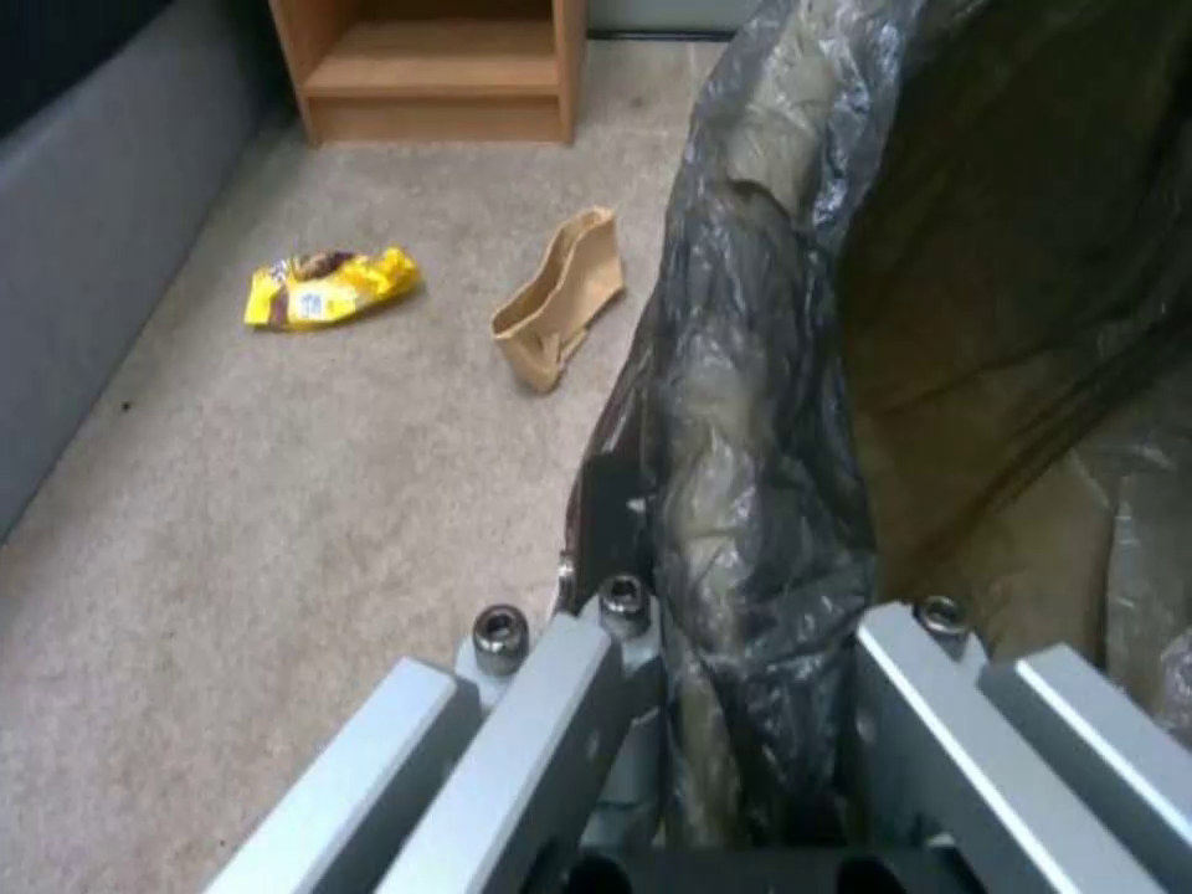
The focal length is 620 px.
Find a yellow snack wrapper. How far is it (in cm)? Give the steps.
Pixel: (329, 284)
Edges: (246, 300), (420, 279)
Size in the image = sqrt((420 - 246)^2 + (300 - 279)^2) = 175 px
Actual size ≈ 18.9 cm
Distance = focal length * actual size / size in the image = 620 * 18.9 / 175 = 67.0 cm
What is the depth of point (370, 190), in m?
0.83
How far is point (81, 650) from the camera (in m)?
0.47
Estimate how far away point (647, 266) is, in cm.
72.0
